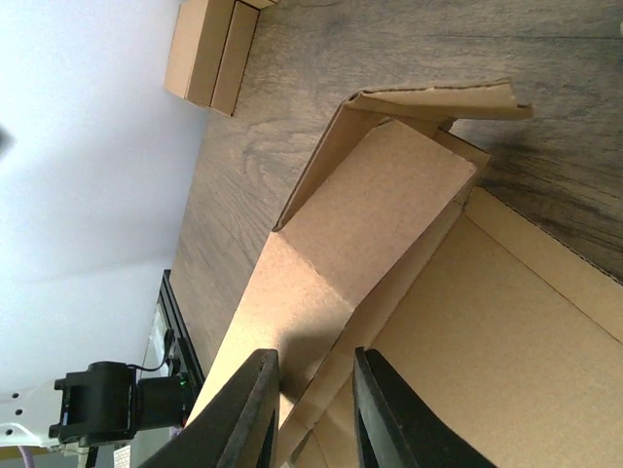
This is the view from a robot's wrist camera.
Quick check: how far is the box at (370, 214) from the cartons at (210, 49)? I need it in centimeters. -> Looks like 44.5 centimeters.
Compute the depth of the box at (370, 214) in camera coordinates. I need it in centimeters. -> 11.0 centimeters, roughly.
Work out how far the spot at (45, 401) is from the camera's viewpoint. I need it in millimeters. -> About 404 millimeters from the camera.
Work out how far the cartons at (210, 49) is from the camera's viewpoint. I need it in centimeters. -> That's 46.8 centimeters.
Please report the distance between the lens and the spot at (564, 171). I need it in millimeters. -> 156 millimeters or so.
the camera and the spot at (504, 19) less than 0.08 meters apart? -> no
